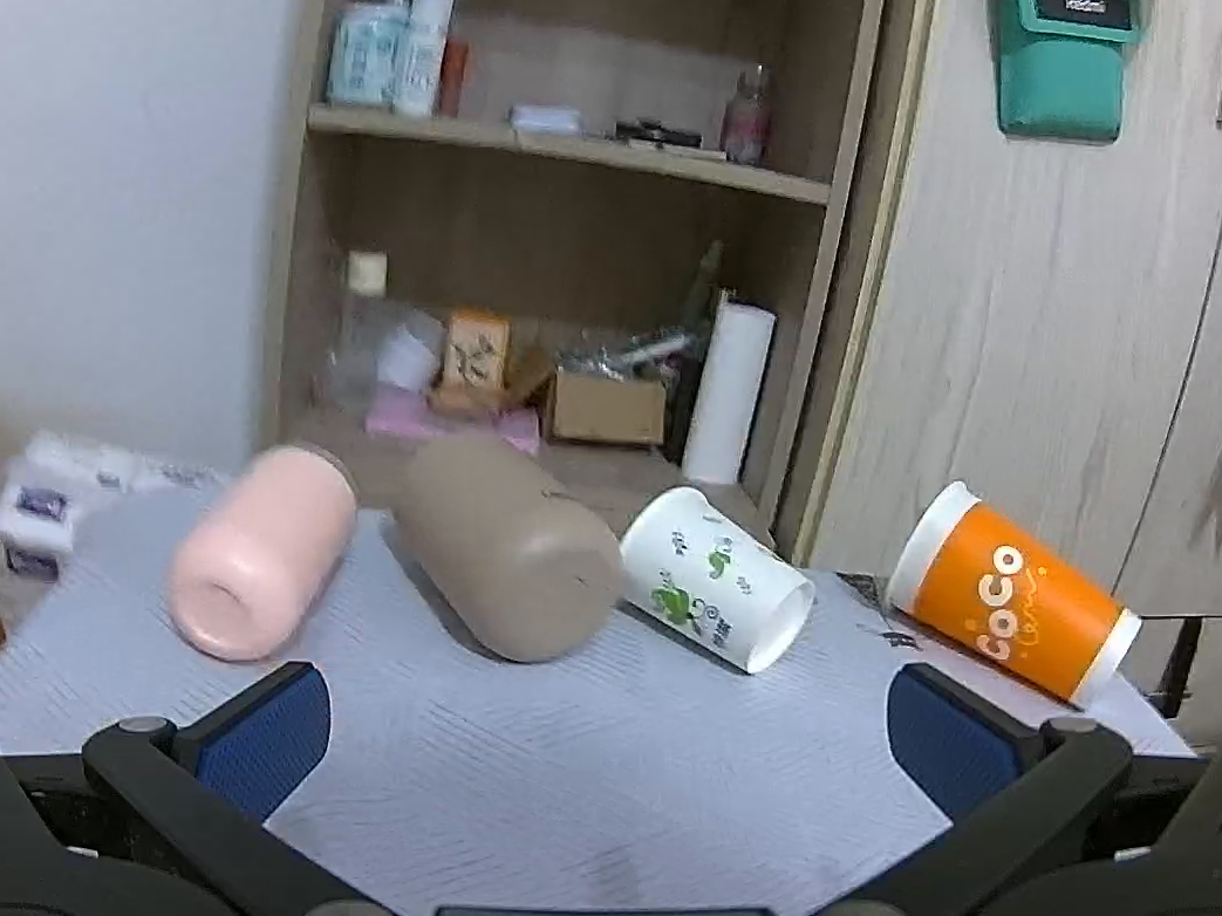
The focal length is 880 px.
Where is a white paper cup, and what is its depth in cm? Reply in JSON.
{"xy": [695, 571], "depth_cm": 41.1}
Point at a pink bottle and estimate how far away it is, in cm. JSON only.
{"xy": [252, 565], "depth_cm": 32.8}
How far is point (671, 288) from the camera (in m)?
1.053
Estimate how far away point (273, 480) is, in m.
0.380
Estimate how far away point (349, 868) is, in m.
0.255
